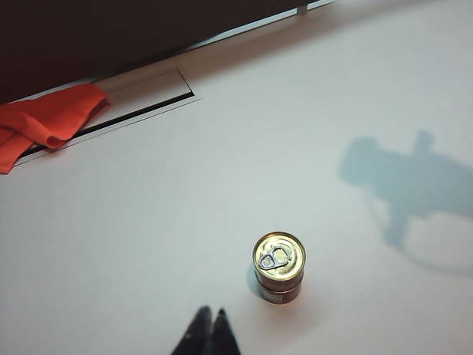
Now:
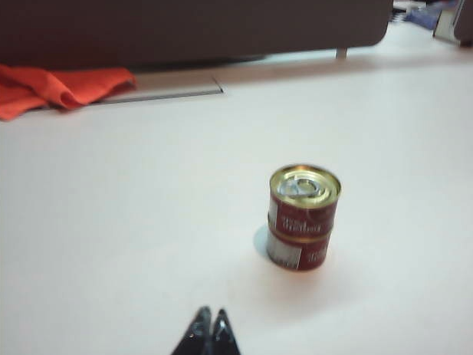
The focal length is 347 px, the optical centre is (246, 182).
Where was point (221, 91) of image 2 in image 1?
[191, 93]
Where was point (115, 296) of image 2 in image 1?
[157, 348]
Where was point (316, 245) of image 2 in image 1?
[293, 290]
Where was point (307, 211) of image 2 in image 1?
[283, 281]
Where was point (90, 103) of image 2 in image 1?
[73, 136]
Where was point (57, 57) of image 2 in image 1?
[25, 85]
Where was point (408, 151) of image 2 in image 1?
[365, 150]
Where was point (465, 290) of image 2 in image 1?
[401, 298]
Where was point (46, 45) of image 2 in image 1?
[11, 78]
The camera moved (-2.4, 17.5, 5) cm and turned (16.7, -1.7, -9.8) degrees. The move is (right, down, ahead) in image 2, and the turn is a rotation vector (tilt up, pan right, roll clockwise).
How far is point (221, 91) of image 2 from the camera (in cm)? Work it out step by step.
In image 1: (191, 93)
Lens distortion: small
Corrected for the turn = (191, 93) rotated by (-16.7, 1.7, 9.8) degrees = (210, 189)
Disparity in y = 189 - 91 = 98 px
Pixels from centre = 189 - 182 = 7 px
Depth = (focal length · move down - pixels from centre · move ahead) / disparity = (347 · 17.5 - 7 · 5) / 98 = (6072.5 - 35) / 98 = 6037.5 / 98 = 61.6 cm
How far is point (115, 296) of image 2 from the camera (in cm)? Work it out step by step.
In image 1: (157, 348)
Lens distortion: small
Corrected for the turn = (157, 348) rotated by (-16.7, 1.7, 9.8) degrees = (109, 472)
Disparity in y = 472 - 296 = 176 px
Pixels from centre = 472 - 182 = 290 px
Depth = (focal length · move down - pixels from centre · move ahead) / disparity = (347 · 17.5 - 290 · 5) / 176 = (6072.5 - 1450) / 176 = 4622.5 / 176 = 26.3 cm
